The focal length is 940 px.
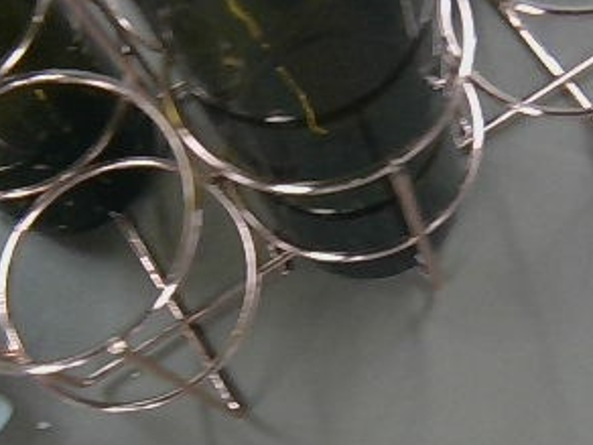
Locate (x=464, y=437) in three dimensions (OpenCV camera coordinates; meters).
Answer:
(0.059, 0.076, 0.326)

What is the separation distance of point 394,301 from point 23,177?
0.450ft

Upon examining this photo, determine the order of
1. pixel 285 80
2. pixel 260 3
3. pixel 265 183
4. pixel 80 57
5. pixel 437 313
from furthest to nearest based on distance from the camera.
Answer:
pixel 437 313, pixel 80 57, pixel 265 183, pixel 285 80, pixel 260 3

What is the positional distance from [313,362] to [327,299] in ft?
0.081

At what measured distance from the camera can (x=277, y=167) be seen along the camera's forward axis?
0.262m

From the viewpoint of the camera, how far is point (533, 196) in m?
0.353

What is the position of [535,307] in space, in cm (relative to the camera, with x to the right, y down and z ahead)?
(8.7, 3.1, 33.7)

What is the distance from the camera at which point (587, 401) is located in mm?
321

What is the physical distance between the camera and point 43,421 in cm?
36.2

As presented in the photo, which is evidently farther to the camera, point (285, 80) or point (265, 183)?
point (265, 183)

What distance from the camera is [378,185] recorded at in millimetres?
276

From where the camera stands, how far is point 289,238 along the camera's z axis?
30.9cm

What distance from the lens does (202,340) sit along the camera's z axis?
1.181 ft

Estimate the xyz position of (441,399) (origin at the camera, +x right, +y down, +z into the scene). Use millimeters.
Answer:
(52, 63, 333)

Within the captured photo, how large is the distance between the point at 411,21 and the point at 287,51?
3.5 cm

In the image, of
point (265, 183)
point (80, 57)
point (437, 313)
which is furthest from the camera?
point (437, 313)

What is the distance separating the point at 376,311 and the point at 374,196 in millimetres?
79

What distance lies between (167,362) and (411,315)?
94 mm

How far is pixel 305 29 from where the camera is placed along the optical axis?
0.220 metres

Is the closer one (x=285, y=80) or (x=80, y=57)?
(x=285, y=80)

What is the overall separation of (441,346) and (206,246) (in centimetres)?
10.0

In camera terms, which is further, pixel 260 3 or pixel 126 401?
pixel 126 401

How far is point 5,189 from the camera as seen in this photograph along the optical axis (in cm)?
34.6
